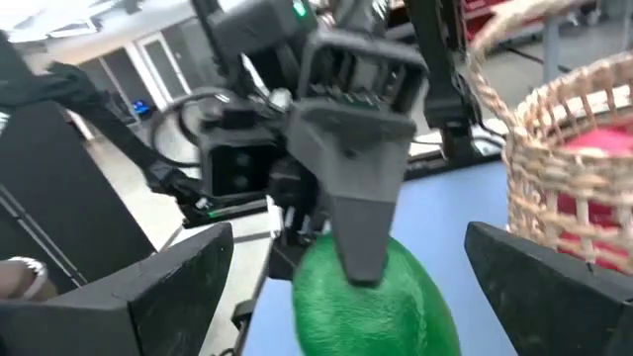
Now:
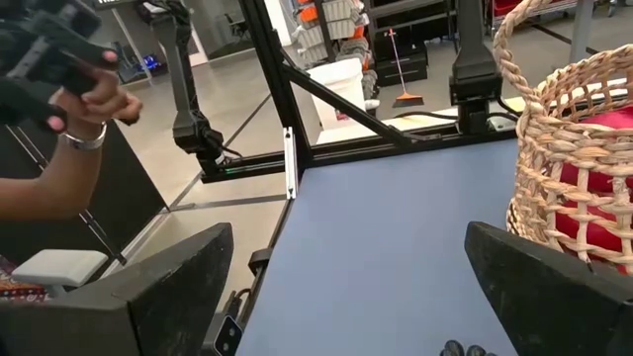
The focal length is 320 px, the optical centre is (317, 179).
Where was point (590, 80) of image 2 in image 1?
[571, 99]
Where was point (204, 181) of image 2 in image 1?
[187, 226]
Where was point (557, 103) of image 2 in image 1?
[540, 123]
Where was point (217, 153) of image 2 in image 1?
[196, 198]
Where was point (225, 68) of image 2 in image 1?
hidden
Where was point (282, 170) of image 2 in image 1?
[264, 210]
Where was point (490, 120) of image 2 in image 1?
[474, 144]
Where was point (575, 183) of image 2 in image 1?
[574, 214]
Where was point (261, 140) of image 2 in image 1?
hidden
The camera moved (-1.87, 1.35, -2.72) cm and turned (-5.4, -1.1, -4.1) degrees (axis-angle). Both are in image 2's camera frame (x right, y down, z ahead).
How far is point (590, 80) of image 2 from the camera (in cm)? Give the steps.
In image 1: (571, 99)
Lens distortion: small
With the camera's turn undone = (571, 99) rotated by (5.4, 1.1, 4.1) degrees = (594, 84)
Parallax in x = 594 - 590 = 4 px, too small to triangulate
Depth ~ 37.3 cm
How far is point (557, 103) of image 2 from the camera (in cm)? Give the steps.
In image 1: (540, 123)
Lens distortion: small
With the camera's turn undone = (540, 123) rotated by (5.4, 1.1, 4.1) degrees = (558, 107)
Parallax in y = 107 - 103 = 4 px, too small to triangulate
Depth ~ 36.4 cm
